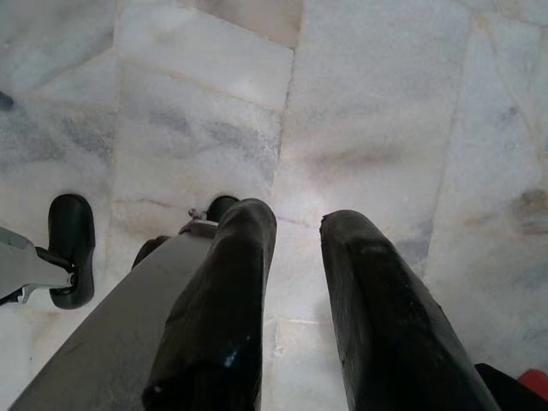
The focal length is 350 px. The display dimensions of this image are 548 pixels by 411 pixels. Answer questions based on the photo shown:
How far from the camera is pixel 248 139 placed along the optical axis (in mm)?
628

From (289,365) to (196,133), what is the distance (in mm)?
475

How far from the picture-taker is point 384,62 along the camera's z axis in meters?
0.64

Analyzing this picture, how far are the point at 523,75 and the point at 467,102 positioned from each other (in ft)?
0.41

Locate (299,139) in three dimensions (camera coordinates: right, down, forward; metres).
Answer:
(0.050, -0.117, 0.636)

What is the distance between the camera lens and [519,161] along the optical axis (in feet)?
2.25

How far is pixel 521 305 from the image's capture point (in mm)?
702

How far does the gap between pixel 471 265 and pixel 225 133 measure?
54.7cm

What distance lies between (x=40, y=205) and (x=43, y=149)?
99 millimetres

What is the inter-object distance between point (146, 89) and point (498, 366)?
87.8cm

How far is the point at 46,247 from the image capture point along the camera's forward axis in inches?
24.29

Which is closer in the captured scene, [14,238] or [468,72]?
[14,238]

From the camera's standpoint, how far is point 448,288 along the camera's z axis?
68.6 cm

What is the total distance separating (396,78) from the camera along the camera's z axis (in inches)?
25.40

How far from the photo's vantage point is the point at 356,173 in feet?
2.13

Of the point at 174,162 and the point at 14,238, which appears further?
the point at 174,162

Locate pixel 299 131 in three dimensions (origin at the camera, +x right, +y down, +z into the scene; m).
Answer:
(0.050, -0.131, 0.635)

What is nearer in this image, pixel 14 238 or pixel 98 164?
pixel 14 238

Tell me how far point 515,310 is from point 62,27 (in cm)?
100.0

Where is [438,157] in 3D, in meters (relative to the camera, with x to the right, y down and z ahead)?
(0.323, -0.088, 0.664)

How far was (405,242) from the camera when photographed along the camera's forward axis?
0.67 meters
